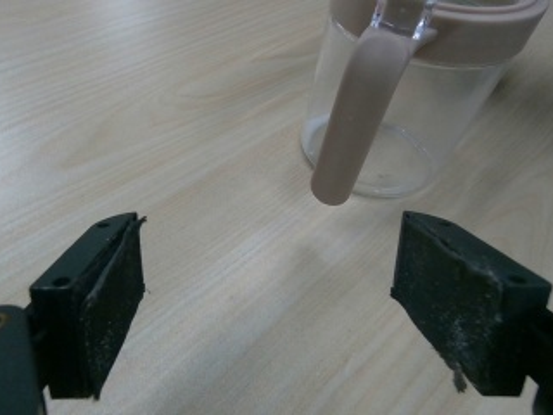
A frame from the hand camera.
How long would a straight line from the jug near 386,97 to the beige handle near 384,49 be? Approximately 1.5 cm
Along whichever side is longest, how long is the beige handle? Approximately 6.7 cm
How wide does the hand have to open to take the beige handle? Approximately 1.7 cm
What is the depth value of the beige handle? Approximately 11.9 cm
